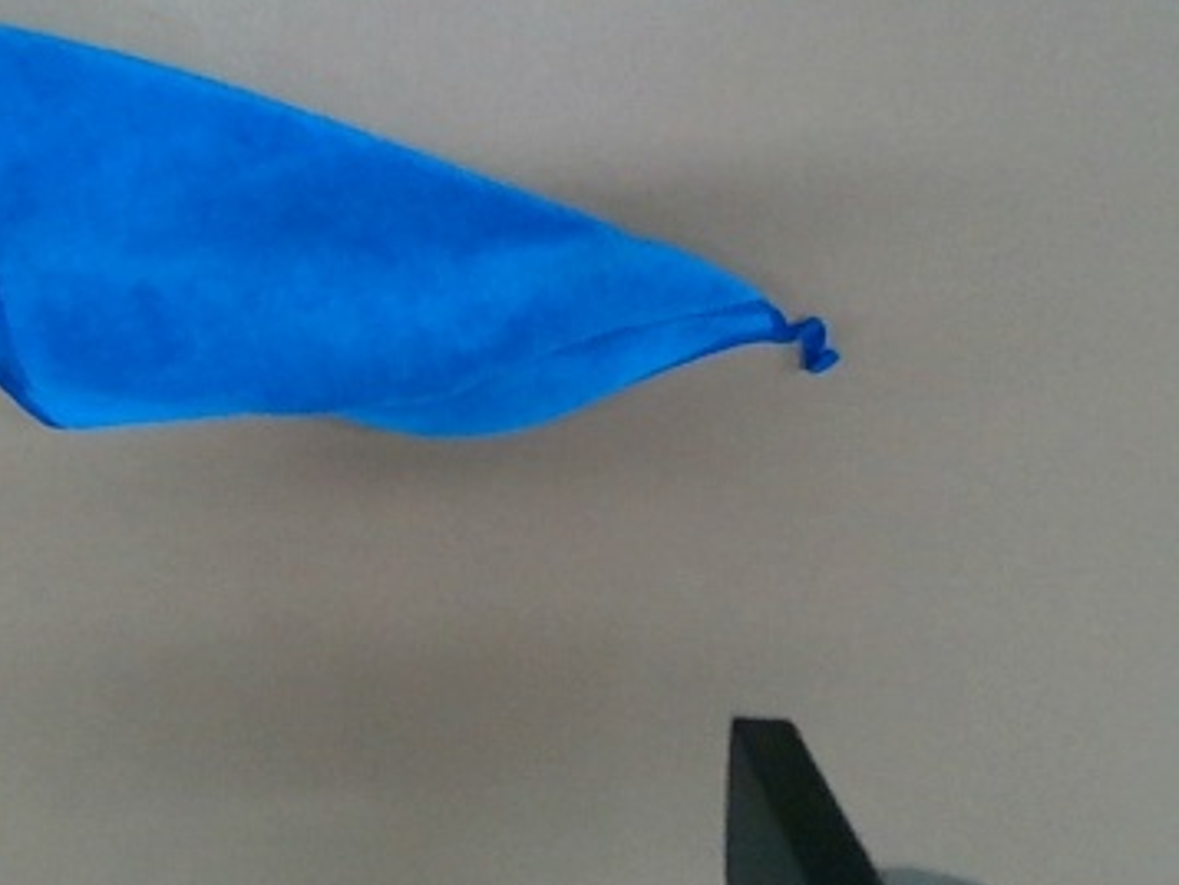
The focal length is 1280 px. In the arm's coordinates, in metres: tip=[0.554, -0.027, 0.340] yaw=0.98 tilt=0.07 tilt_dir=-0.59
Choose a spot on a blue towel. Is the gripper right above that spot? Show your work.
Blue towel: at (150, 242)
Going straight down, the gripper lands at: (410, 270)
Gap right in the picture ≈ -0.098 m
Gap up in the picture ≈ 0.014 m
Picture right, in the arm's axes = (cos(yaw), sin(yaw)) = (cos(0.98), sin(0.98)) = (0.557, 0.830)
Picture up, in the arm's axes = (-sin(yaw), cos(yaw)) = (-0.830, 0.557)
Move = gap right × picture right + gap up × picture up = -0.098 × (0.557, 0.830) + 0.014 × (-0.830, 0.557) = (-0.066, -0.074) m
New position = tip + move = (0.554, -0.027) + (-0.066, -0.074) = (0.488, -0.101) m
Distance to move = √((-0.066)² + (-0.074)²) = 0.099 m
Lined up (within 0.02 m)? 0.099 ≥ 0.02, so no
